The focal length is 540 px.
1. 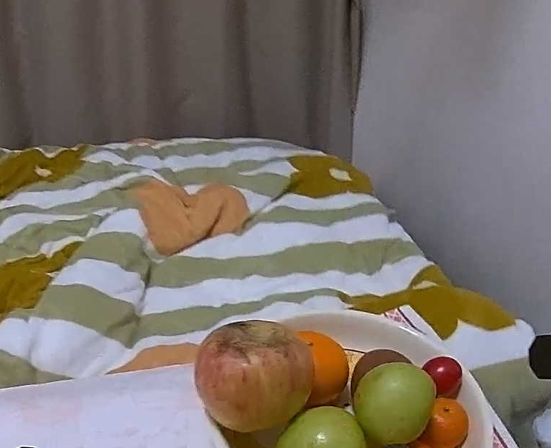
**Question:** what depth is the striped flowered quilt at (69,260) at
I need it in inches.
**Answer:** 30.8

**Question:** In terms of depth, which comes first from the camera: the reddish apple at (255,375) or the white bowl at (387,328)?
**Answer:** reddish apple

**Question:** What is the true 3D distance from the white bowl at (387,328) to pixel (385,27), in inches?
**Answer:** 40.5

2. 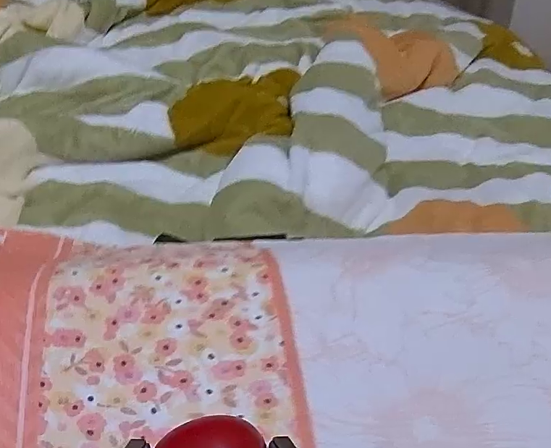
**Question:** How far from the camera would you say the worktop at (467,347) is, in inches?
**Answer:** 9.6

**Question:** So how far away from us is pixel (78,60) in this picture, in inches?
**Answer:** 27.6

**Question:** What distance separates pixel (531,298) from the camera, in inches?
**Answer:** 10.8

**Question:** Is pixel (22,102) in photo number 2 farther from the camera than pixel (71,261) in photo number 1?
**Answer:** no

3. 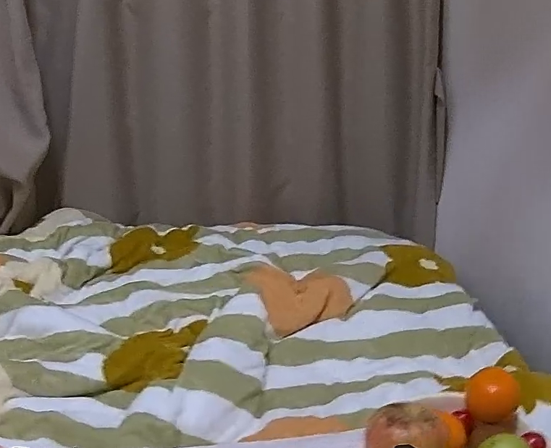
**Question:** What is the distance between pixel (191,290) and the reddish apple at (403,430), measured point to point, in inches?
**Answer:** 30.6

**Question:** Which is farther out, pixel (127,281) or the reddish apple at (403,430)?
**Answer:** pixel (127,281)

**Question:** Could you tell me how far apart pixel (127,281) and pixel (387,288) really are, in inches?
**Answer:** 22.6

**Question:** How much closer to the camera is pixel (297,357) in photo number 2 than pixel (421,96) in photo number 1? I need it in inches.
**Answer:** 37.2

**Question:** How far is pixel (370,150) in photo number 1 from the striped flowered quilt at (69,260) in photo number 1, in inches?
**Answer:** 34.8

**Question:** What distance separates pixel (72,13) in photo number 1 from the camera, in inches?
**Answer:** 49.2

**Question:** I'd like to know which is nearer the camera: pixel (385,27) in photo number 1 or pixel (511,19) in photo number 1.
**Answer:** pixel (511,19) in photo number 1

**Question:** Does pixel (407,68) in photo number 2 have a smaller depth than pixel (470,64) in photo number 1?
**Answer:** yes

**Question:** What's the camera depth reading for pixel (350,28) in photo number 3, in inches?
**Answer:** 58.9

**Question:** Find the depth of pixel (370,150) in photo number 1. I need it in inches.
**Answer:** 55.7

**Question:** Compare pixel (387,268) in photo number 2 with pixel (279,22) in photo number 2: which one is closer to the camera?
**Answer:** pixel (387,268) in photo number 2

